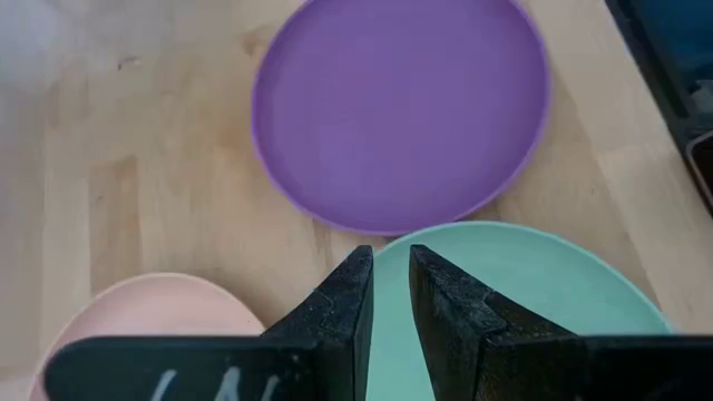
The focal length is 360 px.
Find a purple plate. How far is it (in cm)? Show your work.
Location: (401, 106)
Opposite edges: (252, 118), (545, 118)
Size in pixels = 545 - 252 = 293 px
Physical size ≈ 19.1 cm
Depth = focal length * physical size / size in pixels = 360 * 19.1 / 293 = 23.5 cm
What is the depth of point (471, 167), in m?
0.229
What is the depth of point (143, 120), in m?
0.305
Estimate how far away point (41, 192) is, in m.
0.311
